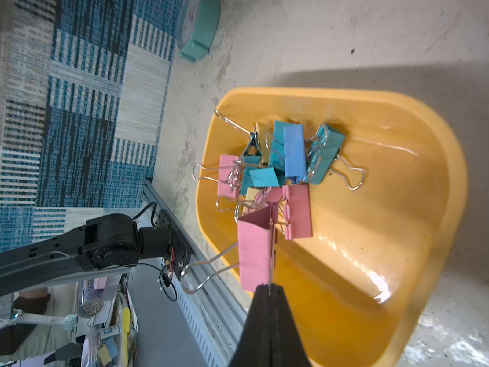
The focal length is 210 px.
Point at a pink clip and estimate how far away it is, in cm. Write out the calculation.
Location: (295, 193)
Edge pixels: (284, 212), (310, 211)
Size in pixels = √((310 − 284)² + (212 − 211)²) = 26 px
Physical size ≈ 2.8 cm
Depth = focal length × physical size / size in pixels = 210 × 2.8 / 26 = 22.6 cm
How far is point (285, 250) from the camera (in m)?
0.23
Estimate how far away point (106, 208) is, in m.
0.66
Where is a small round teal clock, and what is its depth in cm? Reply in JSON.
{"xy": [200, 12], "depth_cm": 38.7}
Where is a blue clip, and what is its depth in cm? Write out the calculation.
Location: (324, 148)
Edge pixels: (307, 182), (333, 129)
Size in pixels = √((333 − 307)² + (182 − 129)²) = 59 px
Physical size ≈ 5.2 cm
Depth = focal length × physical size / size in pixels = 210 × 5.2 / 59 = 18.5 cm
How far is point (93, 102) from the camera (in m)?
0.57
